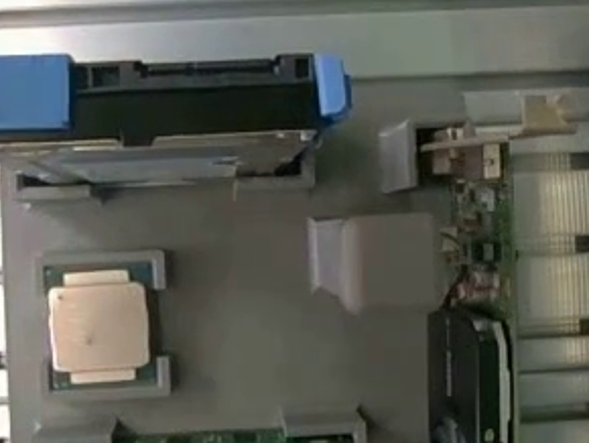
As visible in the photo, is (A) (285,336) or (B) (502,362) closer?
(B) (502,362)

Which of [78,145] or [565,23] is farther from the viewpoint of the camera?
[565,23]

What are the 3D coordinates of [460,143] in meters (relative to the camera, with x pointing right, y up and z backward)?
(0.061, 0.029, -0.303)

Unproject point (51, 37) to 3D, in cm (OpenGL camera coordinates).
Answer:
(-11.5, 8.7, -36.9)

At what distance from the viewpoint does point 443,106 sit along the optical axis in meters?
0.383

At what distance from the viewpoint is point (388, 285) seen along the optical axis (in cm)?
23.5

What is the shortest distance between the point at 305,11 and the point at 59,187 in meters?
0.145

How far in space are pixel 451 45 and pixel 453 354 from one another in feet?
0.497

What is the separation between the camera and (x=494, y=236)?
0.312 metres

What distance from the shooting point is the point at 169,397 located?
0.363 m

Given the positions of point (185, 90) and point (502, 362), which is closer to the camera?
point (185, 90)

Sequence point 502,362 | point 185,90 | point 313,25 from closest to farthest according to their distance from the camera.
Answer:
point 185,90 → point 502,362 → point 313,25

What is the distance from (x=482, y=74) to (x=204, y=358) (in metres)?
0.188

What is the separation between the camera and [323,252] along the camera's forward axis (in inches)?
13.52

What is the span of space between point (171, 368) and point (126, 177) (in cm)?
9.6

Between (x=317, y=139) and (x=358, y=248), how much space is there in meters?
0.035

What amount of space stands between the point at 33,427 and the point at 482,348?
0.202 m

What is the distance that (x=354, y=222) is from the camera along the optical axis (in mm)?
236

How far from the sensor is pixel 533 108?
26.1cm

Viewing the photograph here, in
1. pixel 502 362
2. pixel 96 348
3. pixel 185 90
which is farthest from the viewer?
pixel 96 348

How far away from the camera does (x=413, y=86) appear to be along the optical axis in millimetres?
384

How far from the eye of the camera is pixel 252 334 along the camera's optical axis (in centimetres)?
36.8

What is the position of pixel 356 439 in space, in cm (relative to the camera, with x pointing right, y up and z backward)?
(2.6, -9.5, -35.1)
